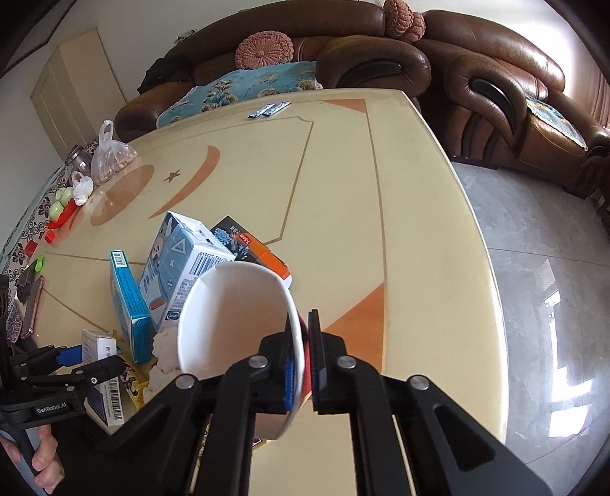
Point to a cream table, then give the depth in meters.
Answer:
(420, 213), 0.221 meters

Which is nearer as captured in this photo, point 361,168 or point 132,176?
point 361,168

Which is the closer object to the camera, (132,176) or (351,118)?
(351,118)

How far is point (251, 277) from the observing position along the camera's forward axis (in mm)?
117

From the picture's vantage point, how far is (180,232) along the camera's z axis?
15.2cm

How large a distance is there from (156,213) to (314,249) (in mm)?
255

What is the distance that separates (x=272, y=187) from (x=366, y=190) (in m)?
0.114

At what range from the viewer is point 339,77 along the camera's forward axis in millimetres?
747

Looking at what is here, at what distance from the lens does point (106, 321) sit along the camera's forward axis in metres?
0.208

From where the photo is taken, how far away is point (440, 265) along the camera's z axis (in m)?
0.185

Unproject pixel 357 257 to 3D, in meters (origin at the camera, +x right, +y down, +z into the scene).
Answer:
(0.050, 0.000, 0.204)

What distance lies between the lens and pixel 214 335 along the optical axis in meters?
0.119

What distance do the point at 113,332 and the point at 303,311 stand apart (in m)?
0.227

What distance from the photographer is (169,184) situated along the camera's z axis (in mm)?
348

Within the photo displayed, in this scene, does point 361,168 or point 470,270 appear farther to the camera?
point 361,168

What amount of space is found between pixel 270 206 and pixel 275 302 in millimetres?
161

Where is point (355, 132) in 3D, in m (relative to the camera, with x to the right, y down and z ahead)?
(0.086, -0.204, 0.336)

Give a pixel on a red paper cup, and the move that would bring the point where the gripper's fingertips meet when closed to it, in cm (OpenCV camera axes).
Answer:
(237,332), offset (-3.8, 0.6, -0.3)

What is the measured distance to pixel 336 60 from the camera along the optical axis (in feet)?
2.248
